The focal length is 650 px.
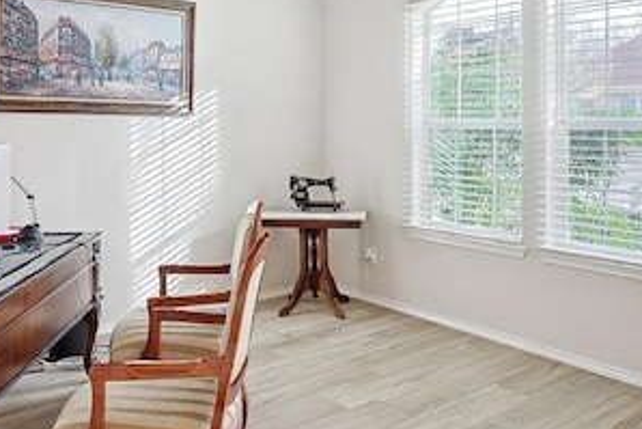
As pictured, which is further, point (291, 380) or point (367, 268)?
point (367, 268)

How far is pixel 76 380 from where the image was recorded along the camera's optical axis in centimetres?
354

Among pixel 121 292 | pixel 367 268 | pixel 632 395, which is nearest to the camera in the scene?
pixel 632 395

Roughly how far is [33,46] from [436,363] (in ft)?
9.86

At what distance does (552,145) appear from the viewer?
386 centimetres

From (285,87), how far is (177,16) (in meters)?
1.07

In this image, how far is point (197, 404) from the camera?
7.26 feet

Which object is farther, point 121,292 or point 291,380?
point 121,292

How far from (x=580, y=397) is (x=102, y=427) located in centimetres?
242

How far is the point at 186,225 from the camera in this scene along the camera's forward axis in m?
4.57

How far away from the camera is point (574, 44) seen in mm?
3670

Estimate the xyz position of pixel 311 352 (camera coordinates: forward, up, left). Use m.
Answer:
(4.00, -0.80, 0.07)

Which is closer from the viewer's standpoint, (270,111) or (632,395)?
(632,395)

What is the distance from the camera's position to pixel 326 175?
5.34m

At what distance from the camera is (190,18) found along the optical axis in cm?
437

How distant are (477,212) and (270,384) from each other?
69.7 inches

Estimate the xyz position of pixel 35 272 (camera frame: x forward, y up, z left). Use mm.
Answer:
(2499, -220, 1112)

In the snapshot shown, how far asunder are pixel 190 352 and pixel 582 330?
88.1 inches

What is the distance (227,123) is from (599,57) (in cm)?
251

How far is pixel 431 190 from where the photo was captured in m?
4.62

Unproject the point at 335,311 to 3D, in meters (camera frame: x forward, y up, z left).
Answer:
(4.71, -0.66, -0.09)

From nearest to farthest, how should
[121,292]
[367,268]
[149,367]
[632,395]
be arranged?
[149,367] < [632,395] < [121,292] < [367,268]

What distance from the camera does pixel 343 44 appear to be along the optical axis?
503cm
